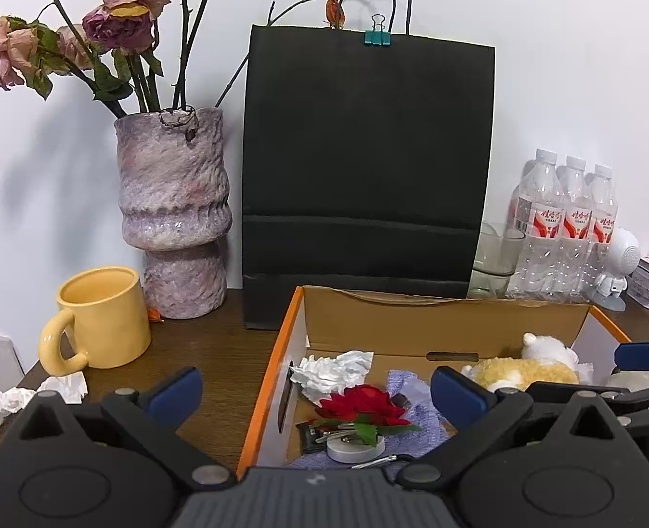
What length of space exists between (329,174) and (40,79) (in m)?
0.315

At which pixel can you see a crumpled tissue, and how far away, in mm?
(334, 370), 246 mm

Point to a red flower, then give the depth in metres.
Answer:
(363, 406), 0.214 metres

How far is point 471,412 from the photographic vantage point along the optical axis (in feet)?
0.335

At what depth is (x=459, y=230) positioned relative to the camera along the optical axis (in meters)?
0.367

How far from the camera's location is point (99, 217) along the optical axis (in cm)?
46.8

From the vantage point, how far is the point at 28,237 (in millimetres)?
472

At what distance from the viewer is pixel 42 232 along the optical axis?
1.545 ft

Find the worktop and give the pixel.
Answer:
[204,344]

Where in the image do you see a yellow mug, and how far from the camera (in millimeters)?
(98, 320), 288 millimeters

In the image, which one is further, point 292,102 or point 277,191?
point 277,191

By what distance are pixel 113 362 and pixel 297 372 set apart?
0.654ft

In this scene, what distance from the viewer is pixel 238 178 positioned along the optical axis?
1.452 feet

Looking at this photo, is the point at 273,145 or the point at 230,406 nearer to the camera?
the point at 230,406

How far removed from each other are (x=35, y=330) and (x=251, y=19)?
679 millimetres

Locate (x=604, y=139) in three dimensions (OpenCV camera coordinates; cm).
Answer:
(46.5, -21.3, 43.7)

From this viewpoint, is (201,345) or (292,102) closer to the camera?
(292,102)

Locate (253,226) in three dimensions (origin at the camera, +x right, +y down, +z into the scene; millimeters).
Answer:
(-73, -39, 365)

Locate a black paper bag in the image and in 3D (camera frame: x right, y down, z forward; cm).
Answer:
(363, 165), at (3.9, -9.8, 35.1)

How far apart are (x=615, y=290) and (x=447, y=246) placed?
0.391m

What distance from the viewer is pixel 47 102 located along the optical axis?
39.6 cm

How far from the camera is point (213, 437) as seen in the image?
0.815ft

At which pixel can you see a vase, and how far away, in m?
[175, 214], 0.349 m
